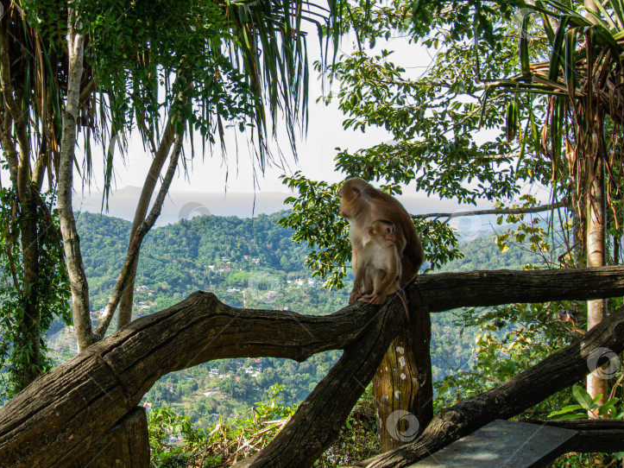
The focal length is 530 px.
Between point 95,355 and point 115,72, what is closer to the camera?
point 95,355

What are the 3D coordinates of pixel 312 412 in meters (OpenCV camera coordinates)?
(0.00, 0.45, 1.32)

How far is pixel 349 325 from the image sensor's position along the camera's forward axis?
1508mm

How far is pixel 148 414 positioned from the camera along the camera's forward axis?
3.59 meters

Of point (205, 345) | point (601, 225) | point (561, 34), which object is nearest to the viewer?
point (205, 345)

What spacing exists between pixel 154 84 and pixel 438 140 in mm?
2519

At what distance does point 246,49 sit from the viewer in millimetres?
2456

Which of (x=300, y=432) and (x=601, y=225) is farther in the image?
(x=601, y=225)

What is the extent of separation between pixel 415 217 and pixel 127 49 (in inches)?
107

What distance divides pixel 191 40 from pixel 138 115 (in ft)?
1.45

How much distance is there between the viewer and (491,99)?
388 cm

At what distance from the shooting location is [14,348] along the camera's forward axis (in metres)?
3.01

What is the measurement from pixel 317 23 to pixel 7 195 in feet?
6.51

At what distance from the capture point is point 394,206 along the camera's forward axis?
2194 mm

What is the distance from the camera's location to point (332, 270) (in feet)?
13.5

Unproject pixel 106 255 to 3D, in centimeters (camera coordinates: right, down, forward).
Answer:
(-187, 19, 481)

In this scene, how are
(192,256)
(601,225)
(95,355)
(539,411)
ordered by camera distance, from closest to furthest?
(95,355) → (601,225) → (539,411) → (192,256)

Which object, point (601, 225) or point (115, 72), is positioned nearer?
point (115, 72)

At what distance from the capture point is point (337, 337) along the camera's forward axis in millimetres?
1461

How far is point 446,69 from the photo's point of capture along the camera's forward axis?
14.6ft

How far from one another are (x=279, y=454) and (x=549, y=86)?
2.05 meters

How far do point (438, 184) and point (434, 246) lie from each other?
0.53 meters

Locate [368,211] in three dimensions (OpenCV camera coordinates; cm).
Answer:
(24, -9, 223)
